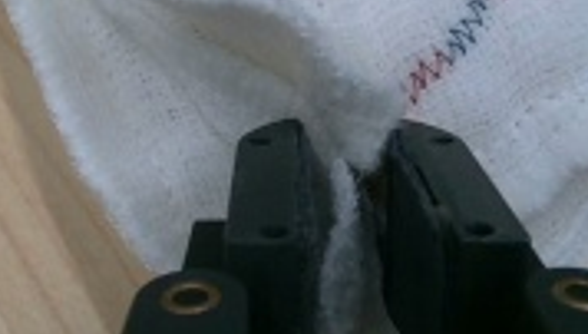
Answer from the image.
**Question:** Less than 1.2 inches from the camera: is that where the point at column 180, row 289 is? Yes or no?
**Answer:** no

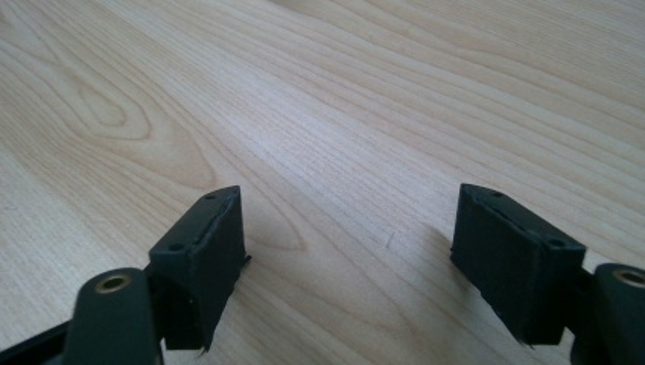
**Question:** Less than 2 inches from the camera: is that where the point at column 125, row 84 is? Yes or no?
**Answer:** no

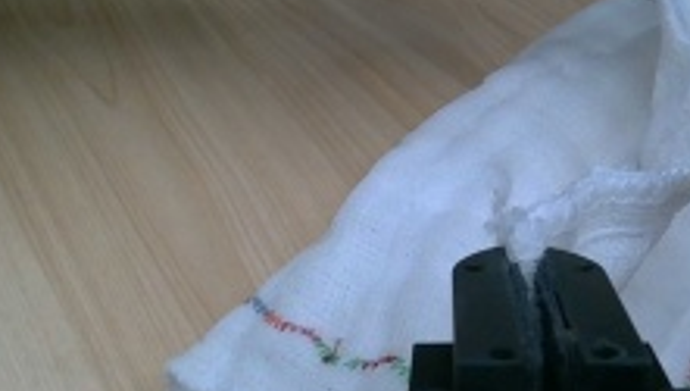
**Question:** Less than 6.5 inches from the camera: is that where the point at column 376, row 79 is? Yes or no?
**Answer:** no

